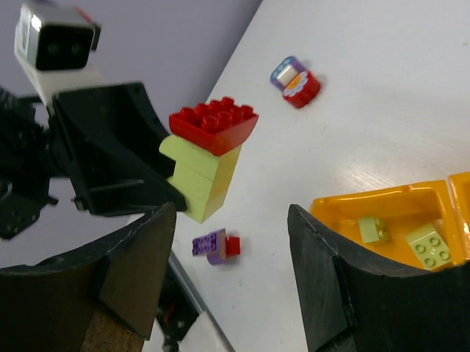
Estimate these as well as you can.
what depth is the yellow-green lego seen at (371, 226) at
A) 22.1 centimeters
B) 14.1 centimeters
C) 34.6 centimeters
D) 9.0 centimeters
C) 34.6 centimeters
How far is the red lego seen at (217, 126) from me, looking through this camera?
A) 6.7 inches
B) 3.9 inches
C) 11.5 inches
A) 6.7 inches
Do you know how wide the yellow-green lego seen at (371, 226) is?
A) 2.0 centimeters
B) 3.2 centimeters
B) 3.2 centimeters
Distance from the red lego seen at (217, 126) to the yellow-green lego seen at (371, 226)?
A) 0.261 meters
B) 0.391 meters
A) 0.261 meters
